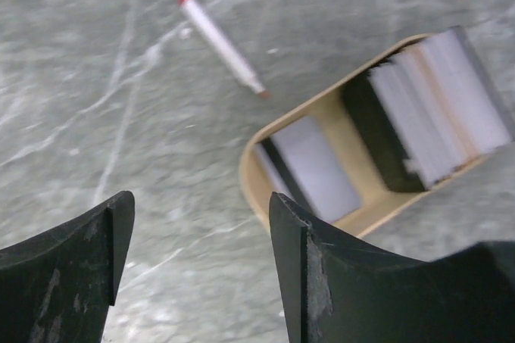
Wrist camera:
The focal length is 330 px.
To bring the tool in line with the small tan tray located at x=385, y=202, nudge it right.
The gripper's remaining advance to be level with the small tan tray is 0.058 m.
